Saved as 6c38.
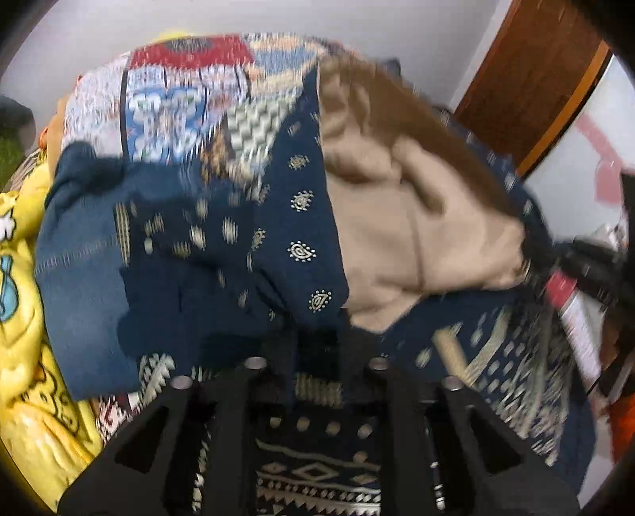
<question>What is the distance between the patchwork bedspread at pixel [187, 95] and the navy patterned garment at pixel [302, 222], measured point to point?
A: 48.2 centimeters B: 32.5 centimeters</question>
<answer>B</answer>
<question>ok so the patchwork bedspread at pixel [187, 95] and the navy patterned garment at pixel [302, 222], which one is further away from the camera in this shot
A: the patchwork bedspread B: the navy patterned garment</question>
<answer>A</answer>
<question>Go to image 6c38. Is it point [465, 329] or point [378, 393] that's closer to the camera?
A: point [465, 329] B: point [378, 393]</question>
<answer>B</answer>
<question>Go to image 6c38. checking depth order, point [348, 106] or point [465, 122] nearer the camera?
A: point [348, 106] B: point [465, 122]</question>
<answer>A</answer>
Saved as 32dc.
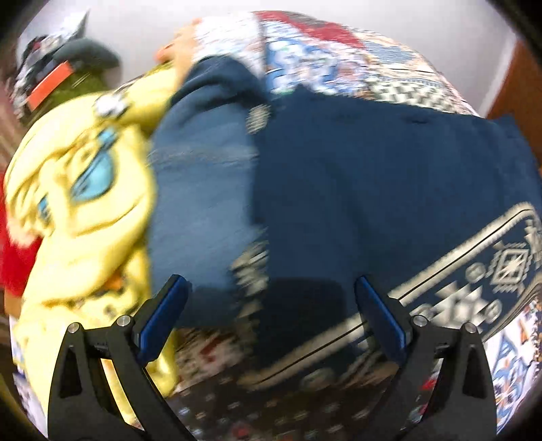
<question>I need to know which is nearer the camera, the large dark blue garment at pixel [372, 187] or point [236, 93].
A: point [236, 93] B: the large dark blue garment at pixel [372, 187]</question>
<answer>B</answer>
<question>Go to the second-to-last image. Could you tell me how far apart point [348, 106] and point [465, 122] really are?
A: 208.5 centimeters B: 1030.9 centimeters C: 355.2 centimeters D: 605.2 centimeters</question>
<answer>A</answer>
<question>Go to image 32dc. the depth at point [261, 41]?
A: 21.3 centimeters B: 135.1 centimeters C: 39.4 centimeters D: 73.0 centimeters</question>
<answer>A</answer>
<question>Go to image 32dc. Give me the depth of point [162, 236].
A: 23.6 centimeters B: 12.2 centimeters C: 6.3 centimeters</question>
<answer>B</answer>
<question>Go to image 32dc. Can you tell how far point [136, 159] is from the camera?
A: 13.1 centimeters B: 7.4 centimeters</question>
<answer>A</answer>
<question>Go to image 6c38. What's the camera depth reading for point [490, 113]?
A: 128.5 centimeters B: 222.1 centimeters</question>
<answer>A</answer>
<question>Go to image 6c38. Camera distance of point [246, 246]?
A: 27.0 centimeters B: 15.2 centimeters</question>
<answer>B</answer>
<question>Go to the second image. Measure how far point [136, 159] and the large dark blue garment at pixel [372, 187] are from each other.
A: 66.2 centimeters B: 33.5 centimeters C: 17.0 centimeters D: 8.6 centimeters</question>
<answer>C</answer>
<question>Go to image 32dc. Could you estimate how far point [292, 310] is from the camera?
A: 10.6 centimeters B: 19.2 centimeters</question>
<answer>A</answer>
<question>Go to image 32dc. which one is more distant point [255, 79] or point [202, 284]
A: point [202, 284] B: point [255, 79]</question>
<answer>B</answer>
